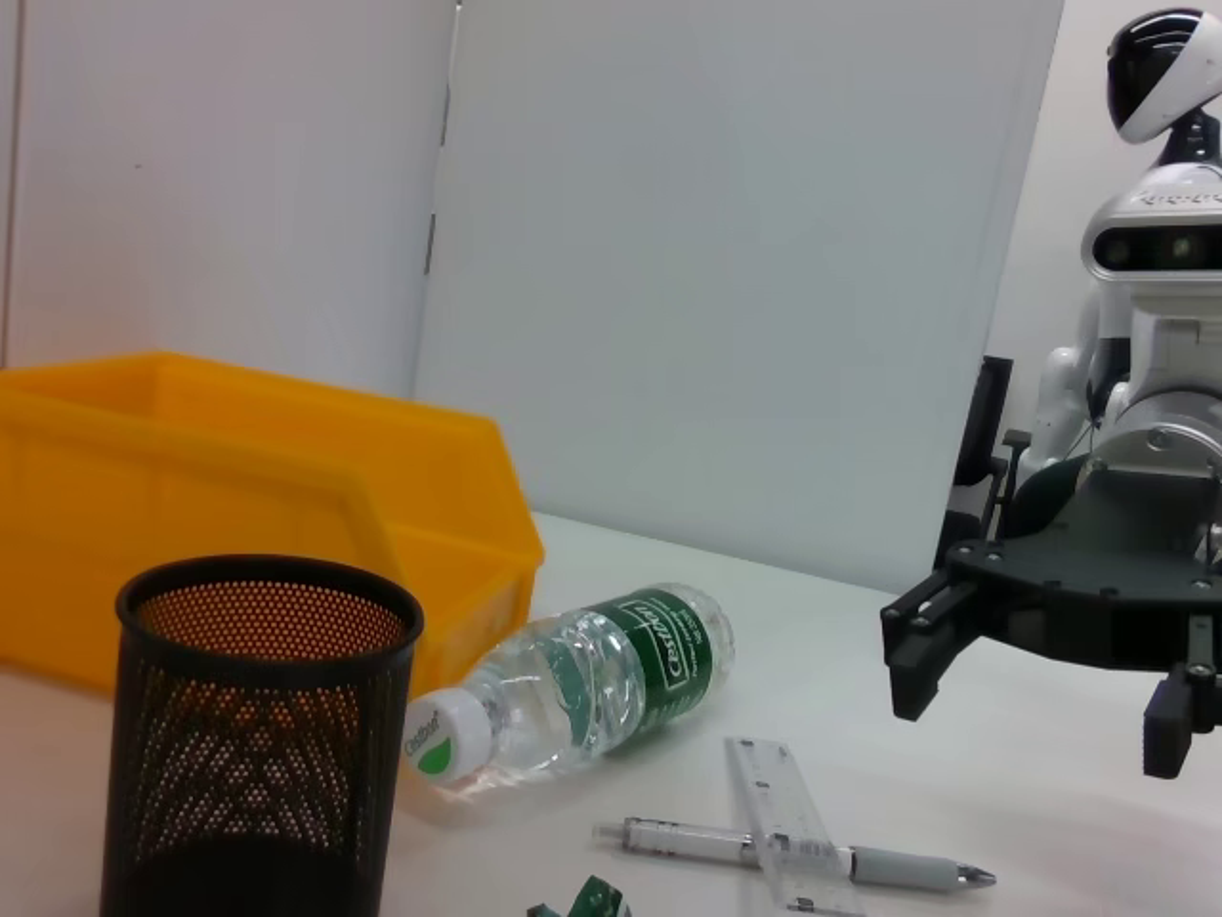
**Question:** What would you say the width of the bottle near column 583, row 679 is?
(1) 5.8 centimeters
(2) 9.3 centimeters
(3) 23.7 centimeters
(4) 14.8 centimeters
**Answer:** (1) 5.8 centimeters

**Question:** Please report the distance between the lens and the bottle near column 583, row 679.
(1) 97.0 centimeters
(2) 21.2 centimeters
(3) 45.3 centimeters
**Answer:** (3) 45.3 centimeters

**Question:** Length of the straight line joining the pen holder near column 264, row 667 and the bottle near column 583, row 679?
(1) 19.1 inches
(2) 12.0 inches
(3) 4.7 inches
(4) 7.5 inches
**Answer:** (4) 7.5 inches

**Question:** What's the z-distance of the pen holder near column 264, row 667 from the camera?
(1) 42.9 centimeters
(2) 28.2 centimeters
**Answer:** (2) 28.2 centimeters

